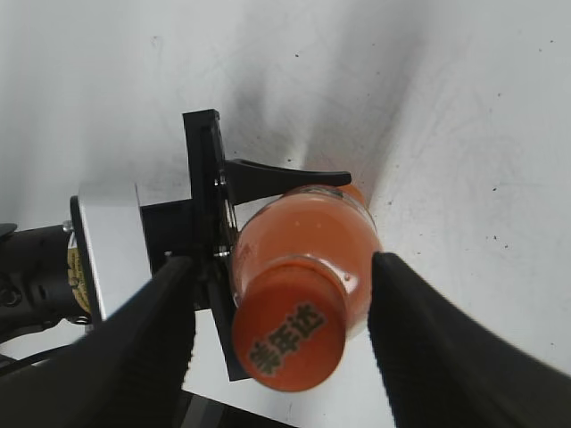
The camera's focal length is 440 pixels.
Query: Does the cap at [290, 327] measure wider than 10 millimetres across?
Result: Yes.
Query: Which is farther away in this picture, the bottle or the cap at [290, 327]?
Result: The bottle.
